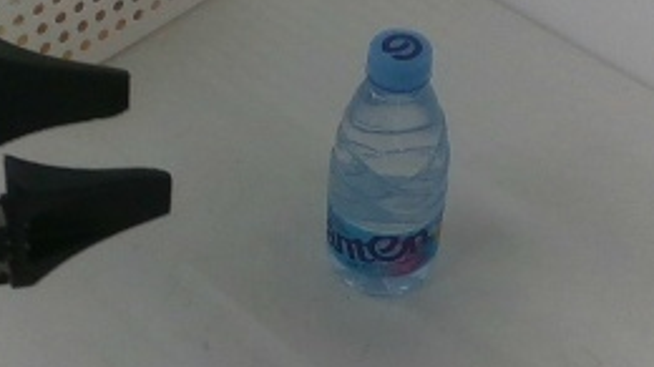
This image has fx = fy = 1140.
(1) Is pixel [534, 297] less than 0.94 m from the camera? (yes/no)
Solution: Yes
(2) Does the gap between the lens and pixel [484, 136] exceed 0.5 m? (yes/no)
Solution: Yes
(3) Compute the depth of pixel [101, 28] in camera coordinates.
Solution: 0.762 m from the camera.
